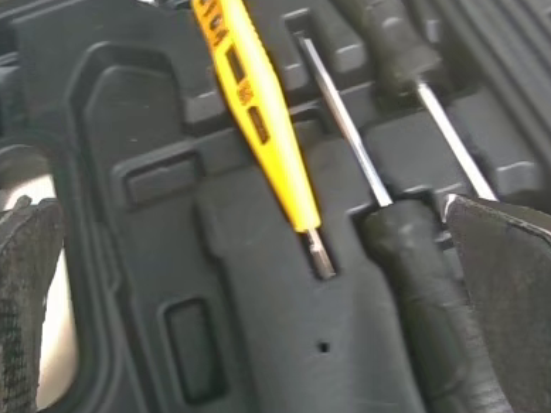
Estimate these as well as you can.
[request] From where the camera stands, is the surface at [483, 283] or the surface at [152, 60] closer?
[reply] the surface at [483, 283]
[request] Who's farther from the camera here, the surface at [210, 362] or the surface at [3, 399]?
[reply] the surface at [210, 362]
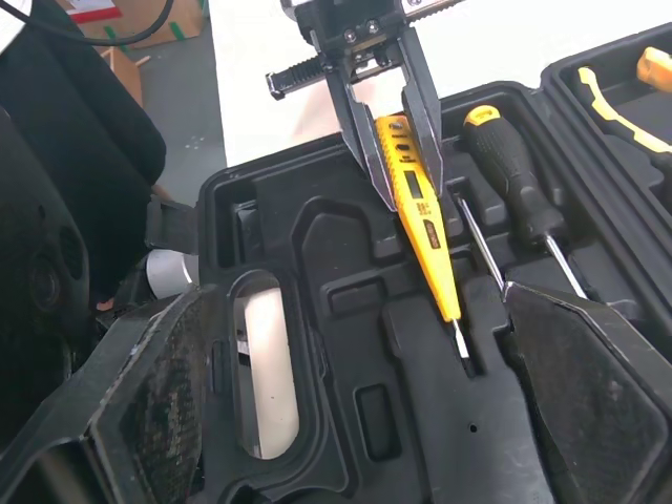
[request] From where the camera stands, is the surface at [538, 195] or the surface at [295, 478] closer?
[reply] the surface at [295, 478]
[request] Who's farther from the camera here, the surface at [398, 433] or the surface at [142, 326]?
[reply] the surface at [398, 433]
